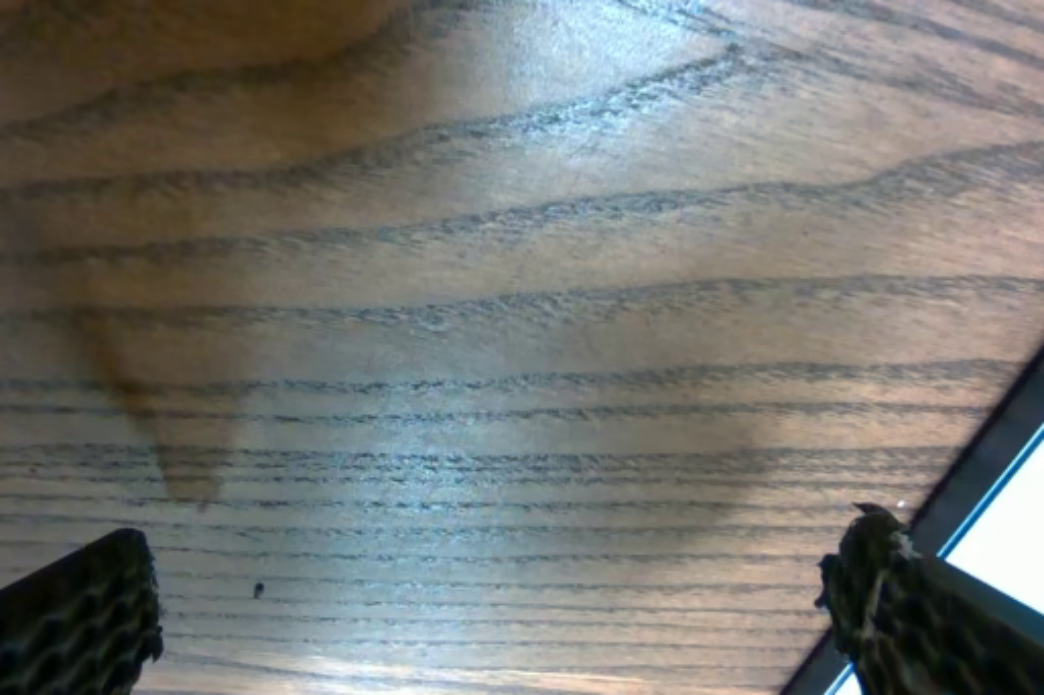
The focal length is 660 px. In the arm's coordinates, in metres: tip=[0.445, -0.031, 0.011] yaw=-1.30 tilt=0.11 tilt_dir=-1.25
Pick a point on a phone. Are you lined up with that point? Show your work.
Phone: pixel (1018, 515)
Spot straight below the gripper: (460, 486)
Error right in the image: about 0.107 m
Error up in the image: about -0.012 m
Image right, in the arm's axes = (cos(yaw), sin(yaw)) = (cos(-1.30), sin(-1.30)) = (0.267, -0.964)
Image up, in the arm's axes = (-sin(yaw), cos(yaw)) = (0.964, 0.267)
Move = error right * image right + error up * image up = 0.107 * (0.267, -0.964) + (-0.012) * (0.964, 0.267) = (0.017, -0.106) m
Goal = tip + move = (0.445, -0.031) + (0.017, -0.106) = (0.462, -0.137) m
Length of the move = sqrt(0.017^2 + (-0.106)^2) = 0.107 m
Lined up (within 0.02 m)? 0.107 >= 0.02, so no
